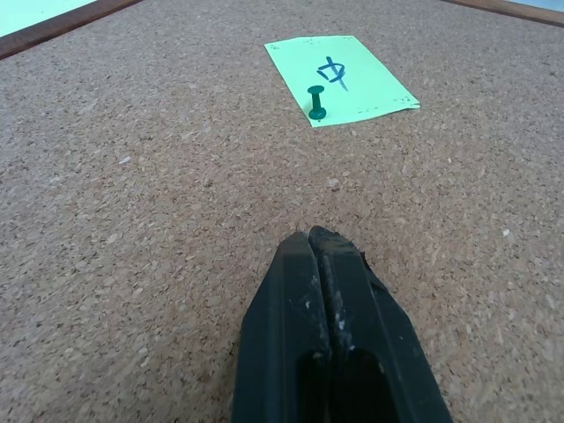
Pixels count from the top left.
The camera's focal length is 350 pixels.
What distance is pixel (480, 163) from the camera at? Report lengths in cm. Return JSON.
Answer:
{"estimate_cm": 13.3}
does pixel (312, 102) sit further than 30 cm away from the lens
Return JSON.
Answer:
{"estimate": false}
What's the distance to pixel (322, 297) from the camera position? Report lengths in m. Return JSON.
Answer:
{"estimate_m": 0.068}
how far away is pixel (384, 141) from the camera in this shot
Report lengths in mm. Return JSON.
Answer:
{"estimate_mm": 140}
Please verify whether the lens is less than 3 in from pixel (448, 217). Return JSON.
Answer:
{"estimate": false}
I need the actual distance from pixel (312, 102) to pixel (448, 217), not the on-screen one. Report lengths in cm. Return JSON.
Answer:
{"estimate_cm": 7.3}
